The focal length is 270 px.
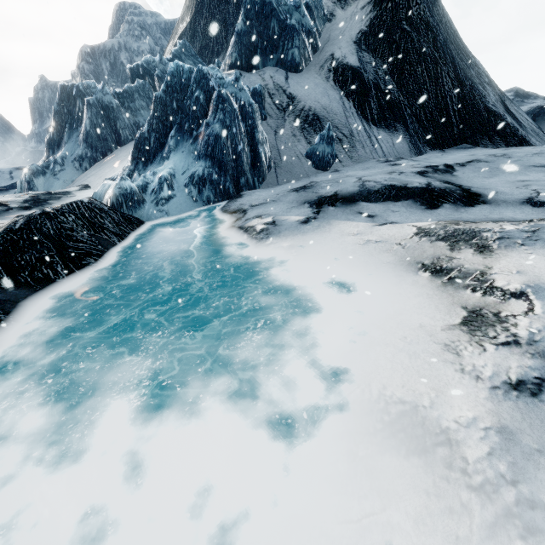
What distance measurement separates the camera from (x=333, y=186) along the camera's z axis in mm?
9422

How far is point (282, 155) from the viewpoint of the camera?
46.7 feet

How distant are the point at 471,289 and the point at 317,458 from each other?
317cm

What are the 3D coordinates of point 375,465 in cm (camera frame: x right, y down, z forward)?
(86, 162, 229)

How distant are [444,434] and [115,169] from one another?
844 inches

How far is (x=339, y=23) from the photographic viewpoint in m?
19.2

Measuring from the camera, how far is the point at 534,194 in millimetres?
7102

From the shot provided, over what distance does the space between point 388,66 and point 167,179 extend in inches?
588

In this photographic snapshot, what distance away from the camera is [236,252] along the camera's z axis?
6758mm

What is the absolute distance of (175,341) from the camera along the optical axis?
13.9 feet

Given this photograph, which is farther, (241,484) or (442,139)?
(442,139)

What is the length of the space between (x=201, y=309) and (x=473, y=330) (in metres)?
4.07

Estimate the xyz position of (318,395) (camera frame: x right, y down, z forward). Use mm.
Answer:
(508, 1347, 2982)

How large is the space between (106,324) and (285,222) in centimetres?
494

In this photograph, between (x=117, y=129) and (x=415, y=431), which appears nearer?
(x=415, y=431)

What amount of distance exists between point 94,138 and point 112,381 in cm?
2326

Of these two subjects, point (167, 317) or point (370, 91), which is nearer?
point (167, 317)

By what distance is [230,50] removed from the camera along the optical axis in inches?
709

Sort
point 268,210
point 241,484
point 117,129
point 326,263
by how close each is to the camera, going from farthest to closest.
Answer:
point 117,129
point 268,210
point 326,263
point 241,484

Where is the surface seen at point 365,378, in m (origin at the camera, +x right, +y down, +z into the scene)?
(1.03, 1.17, 3.01)

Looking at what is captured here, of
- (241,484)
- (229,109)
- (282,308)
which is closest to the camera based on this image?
(241,484)

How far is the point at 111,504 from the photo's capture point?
2.36m

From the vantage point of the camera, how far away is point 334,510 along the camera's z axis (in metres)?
2.10
